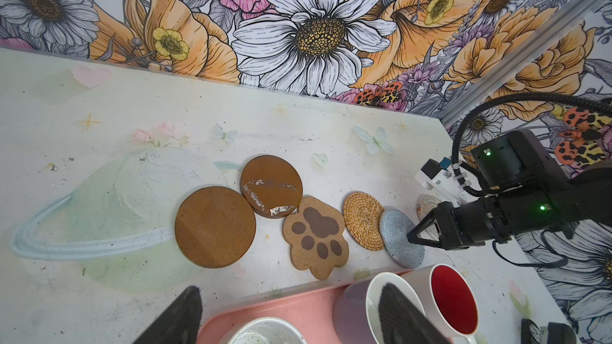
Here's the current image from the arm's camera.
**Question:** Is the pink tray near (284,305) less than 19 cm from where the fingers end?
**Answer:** nope

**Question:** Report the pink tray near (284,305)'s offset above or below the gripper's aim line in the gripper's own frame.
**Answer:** down: 20.9 cm

